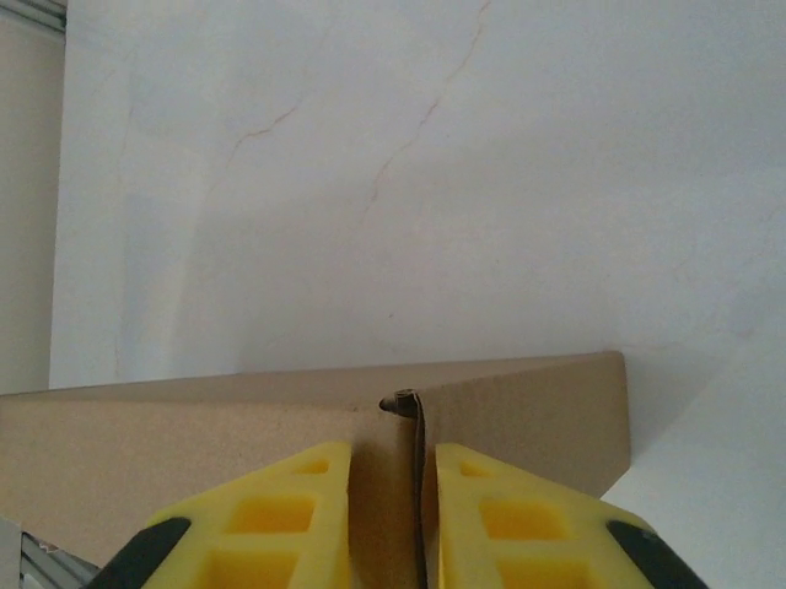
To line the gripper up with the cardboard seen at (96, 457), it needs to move 0.10 m to the left.
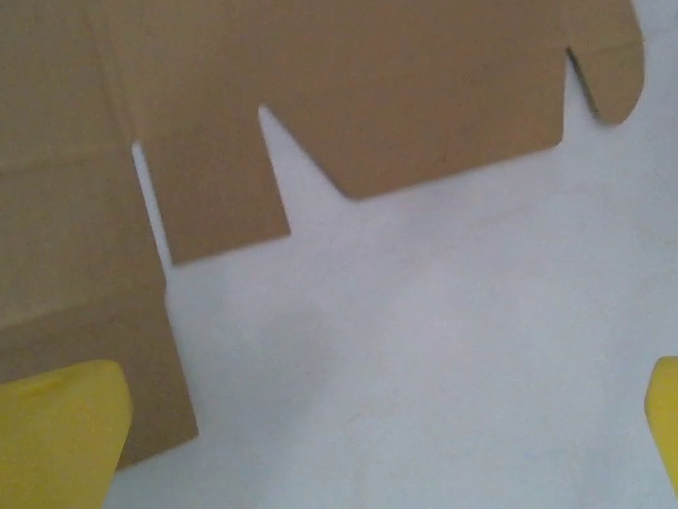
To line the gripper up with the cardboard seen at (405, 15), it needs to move 0.01 m to the right.
